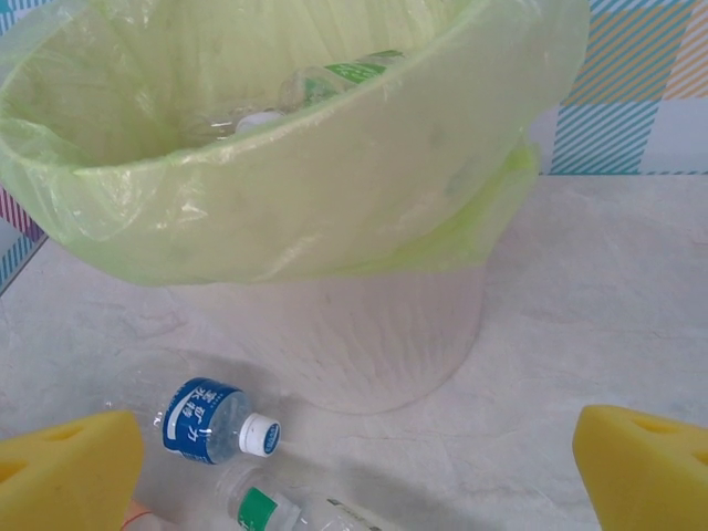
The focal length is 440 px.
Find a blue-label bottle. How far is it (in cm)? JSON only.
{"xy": [211, 420], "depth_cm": 34.3}
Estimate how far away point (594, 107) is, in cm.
42.8
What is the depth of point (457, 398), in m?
0.366
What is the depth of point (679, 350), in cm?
34.6
